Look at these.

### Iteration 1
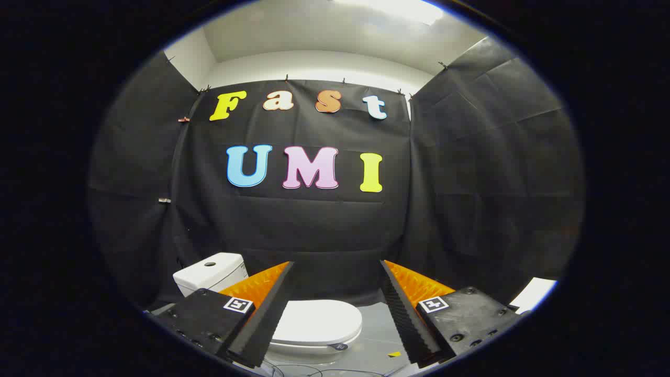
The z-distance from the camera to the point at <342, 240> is 1096 mm.
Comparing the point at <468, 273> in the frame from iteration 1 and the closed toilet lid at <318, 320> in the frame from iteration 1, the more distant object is the point at <468, 273> in the frame from iteration 1.

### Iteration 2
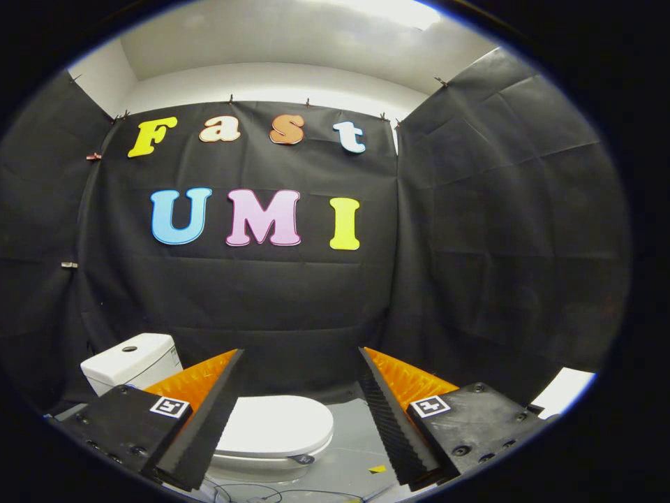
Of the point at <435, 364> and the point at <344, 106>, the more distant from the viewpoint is the point at <344, 106>.

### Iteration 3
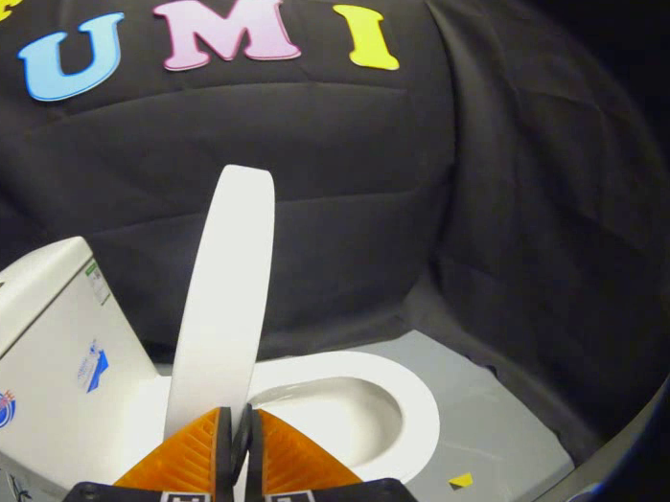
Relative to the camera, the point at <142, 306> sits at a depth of 763 mm.

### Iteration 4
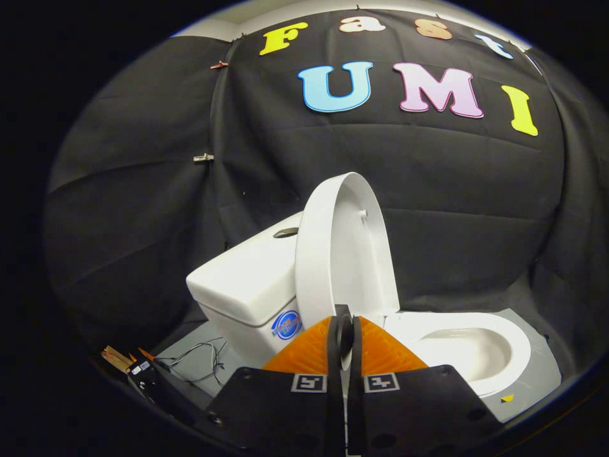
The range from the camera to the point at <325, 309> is 135 mm.
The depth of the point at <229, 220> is 954 mm.

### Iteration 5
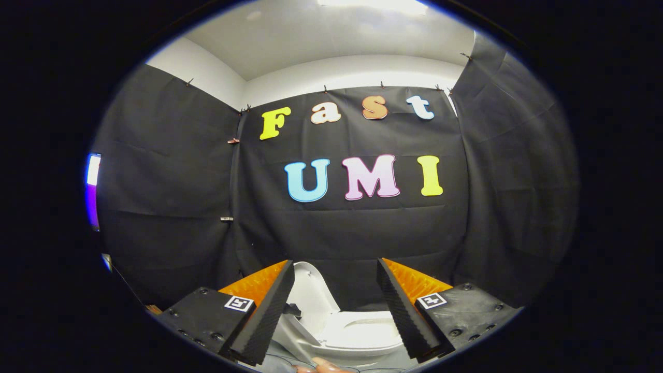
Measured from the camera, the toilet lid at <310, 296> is 556 mm away.
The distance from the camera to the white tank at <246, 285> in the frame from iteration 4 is 176 mm.
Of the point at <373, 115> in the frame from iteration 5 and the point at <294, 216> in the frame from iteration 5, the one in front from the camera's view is the point at <294, 216> in the frame from iteration 5.
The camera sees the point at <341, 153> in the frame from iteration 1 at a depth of 1196 mm.
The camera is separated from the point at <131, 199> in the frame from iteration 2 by 786 mm.
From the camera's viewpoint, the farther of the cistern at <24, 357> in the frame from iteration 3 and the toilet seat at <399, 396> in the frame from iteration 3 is the toilet seat.
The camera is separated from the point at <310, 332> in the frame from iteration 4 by 115 mm.
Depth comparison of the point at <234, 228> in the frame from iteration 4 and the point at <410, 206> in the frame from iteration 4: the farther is the point at <234, 228> in the frame from iteration 4.
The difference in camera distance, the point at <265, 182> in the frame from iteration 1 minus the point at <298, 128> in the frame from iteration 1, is -159 mm.
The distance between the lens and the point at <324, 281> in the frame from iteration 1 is 1051 mm.
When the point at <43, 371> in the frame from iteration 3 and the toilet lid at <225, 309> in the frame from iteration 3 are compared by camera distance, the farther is the point at <43, 371> in the frame from iteration 3.
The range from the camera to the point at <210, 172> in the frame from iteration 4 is 893 mm.
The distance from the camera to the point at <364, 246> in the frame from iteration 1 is 1141 mm.
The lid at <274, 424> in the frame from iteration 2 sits 462 mm from the camera.
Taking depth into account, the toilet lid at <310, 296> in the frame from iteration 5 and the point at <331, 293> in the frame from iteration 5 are 544 mm apart.
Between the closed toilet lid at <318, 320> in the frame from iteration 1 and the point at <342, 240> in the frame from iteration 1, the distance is 647 mm.
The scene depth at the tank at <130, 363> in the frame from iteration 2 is 287 mm.
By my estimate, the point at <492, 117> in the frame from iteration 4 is 458 mm from the camera.
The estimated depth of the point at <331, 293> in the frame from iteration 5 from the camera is 986 mm.
